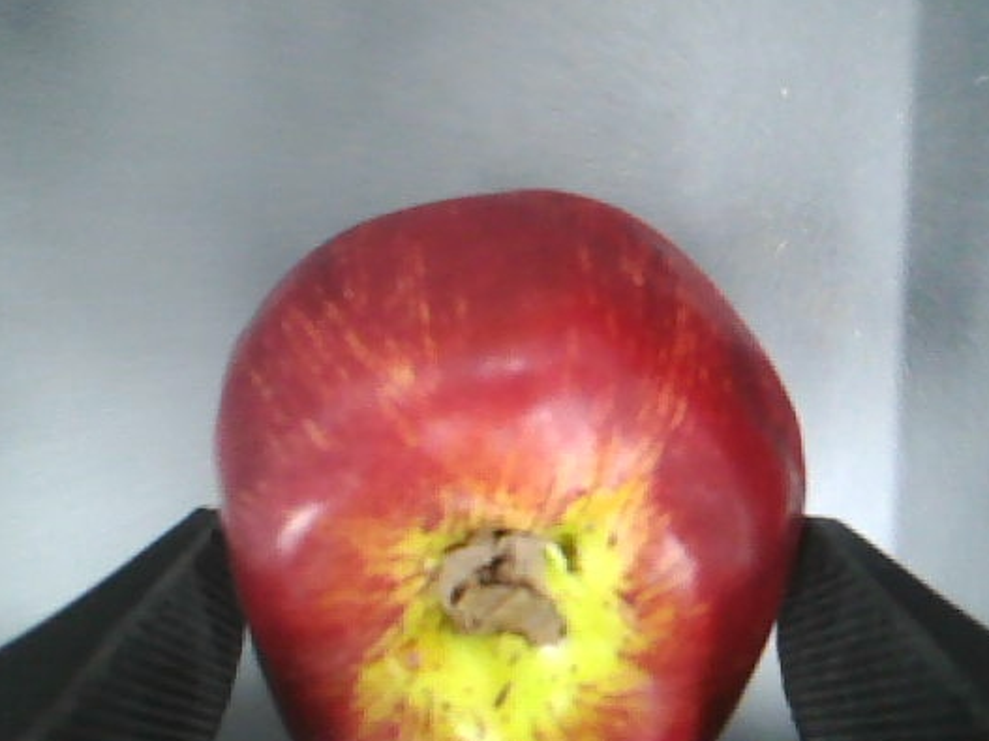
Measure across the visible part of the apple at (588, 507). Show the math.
True span ≈ 6.3 cm
Edge pixels: (224, 519), (800, 501)
Span in pixels = sqrt((800 - 224)^2 + (519 - 501)^2) = 576 px
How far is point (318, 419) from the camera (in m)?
0.09
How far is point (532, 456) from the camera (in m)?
0.09
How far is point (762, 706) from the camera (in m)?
0.18
